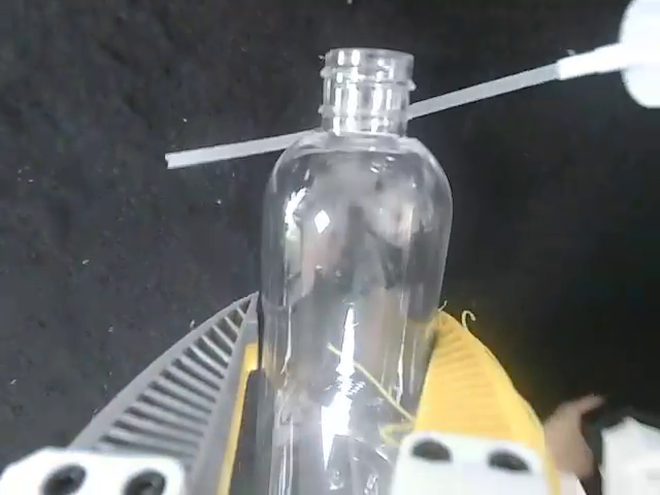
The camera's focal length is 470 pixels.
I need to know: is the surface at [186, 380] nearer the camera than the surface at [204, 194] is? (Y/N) Y.
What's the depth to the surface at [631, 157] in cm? About 12.0 cm.
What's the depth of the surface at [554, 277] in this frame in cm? About 13.2 cm.
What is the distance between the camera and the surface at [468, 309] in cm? About 13.9 cm.
